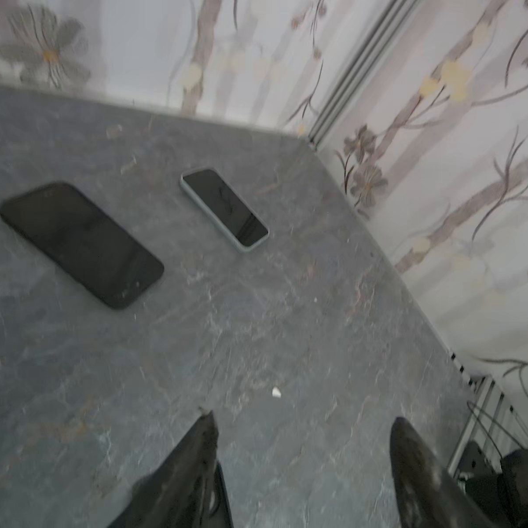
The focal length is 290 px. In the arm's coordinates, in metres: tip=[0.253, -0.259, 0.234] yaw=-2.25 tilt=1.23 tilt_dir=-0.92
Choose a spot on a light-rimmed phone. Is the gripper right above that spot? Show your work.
Light-rimmed phone: at (224, 208)
Where the gripper would land: (141, 489)
Offset right in the image ≈ 0.017 m
Offset up in the image ≈ 0.337 m
Image right, in the arm's axes = (cos(yaw), sin(yaw)) = (cos(-2.25), sin(-2.25)) = (-0.628, -0.778)
Image up, in the arm's axes = (-sin(yaw), cos(yaw)) = (0.778, -0.628)
Move = offset right × image right + offset up × image up = 0.017 × (-0.628, -0.778) + 0.337 × (0.778, -0.628) = (0.252, -0.225) m
New position = tip + move = (0.253, -0.259) + (0.252, -0.225) = (0.505, -0.484) m
Length of the move = √(0.252² + (-0.225)²) = 0.338 m
Lined up (within 0.02 m)? 0.338 ≥ 0.02, so no
